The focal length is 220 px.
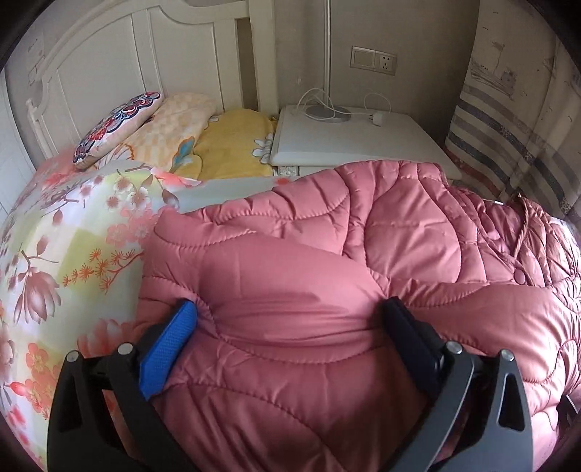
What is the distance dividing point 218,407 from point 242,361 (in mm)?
24

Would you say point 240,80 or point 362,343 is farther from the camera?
point 240,80

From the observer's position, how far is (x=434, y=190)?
152 mm

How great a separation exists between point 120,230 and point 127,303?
0.070 meters

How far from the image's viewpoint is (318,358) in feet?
0.283

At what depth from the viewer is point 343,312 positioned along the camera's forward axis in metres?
0.095

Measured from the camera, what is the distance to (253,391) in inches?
2.93

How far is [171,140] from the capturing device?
0.482m

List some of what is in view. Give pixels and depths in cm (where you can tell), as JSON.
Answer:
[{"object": "floral bedspread", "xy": [73, 254]}, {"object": "white headboard", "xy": [109, 73]}, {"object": "white nightstand", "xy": [345, 138], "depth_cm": 55.2}]

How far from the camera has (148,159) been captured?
0.434 meters

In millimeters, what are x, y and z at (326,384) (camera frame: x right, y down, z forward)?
(15, 60, 77)

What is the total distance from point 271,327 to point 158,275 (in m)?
0.067

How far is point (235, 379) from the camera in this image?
0.078 meters

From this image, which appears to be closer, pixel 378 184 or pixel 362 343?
pixel 362 343

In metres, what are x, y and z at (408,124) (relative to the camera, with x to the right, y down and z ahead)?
(0.425, -0.409, 0.640)

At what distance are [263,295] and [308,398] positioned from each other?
48 millimetres

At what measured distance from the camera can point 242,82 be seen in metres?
0.631

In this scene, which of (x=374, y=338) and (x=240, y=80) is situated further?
(x=240, y=80)
